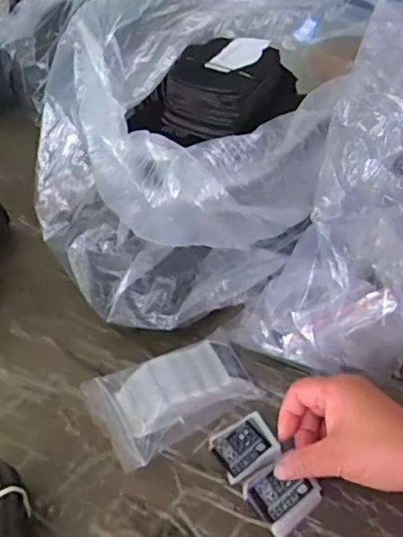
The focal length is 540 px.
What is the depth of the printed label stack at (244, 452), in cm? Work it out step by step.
Opposite edges: (220, 462), (272, 432)
Real size ≈ 4.8 cm
Size in the image = sqrt((272 - 220)^2 + (462 - 432)^2) = 60 px
Depth = focal length * real size / size in the image = 540 * 4.8 / 60 = 43.2 cm
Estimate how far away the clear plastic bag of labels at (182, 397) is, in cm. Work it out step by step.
Opposite edges: (104, 430), (235, 351)
Real size ≈ 13.4 cm
Size in the image = sqrt((235 - 104)^2 + (430 - 351)^2) = 153 px
Depth = focal length * real size / size in the image = 540 * 13.4 / 153 = 47.3 cm
